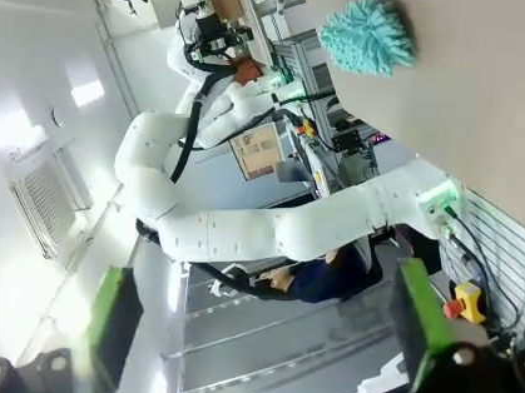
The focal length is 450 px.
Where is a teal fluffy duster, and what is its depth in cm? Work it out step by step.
Pixel: (365, 38)
Edge pixels: (348, 5), (383, 75)
Size in pixels = sqrt((383 - 348)**2 + (75 - 5)**2) = 78 px
True size ~ 10.7 cm
Distance = focal length * true size / size in pixels = 450 * 10.7 / 78 = 61.7 cm
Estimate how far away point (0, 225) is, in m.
2.357
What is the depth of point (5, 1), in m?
3.167
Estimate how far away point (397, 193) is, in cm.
89.2
